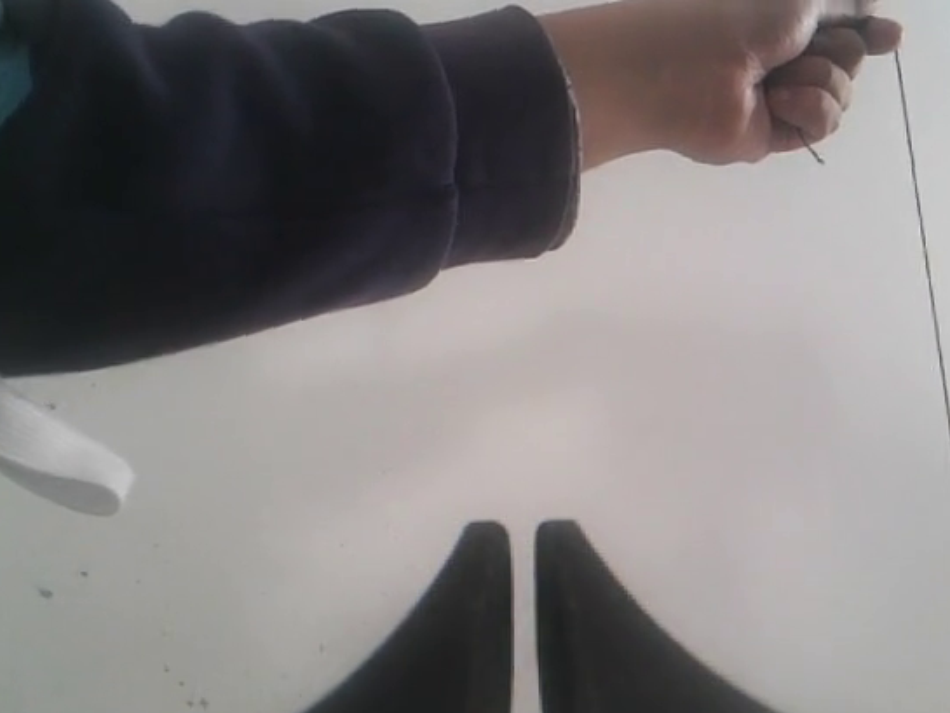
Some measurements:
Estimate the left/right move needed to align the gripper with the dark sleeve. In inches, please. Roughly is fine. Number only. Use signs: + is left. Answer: 3
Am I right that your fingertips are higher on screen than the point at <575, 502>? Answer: no
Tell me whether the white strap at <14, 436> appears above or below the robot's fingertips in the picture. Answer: above
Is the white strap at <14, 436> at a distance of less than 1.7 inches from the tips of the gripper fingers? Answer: no
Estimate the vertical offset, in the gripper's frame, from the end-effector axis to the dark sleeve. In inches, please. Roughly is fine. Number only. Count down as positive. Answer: -2
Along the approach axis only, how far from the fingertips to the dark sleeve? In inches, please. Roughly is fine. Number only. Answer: 3
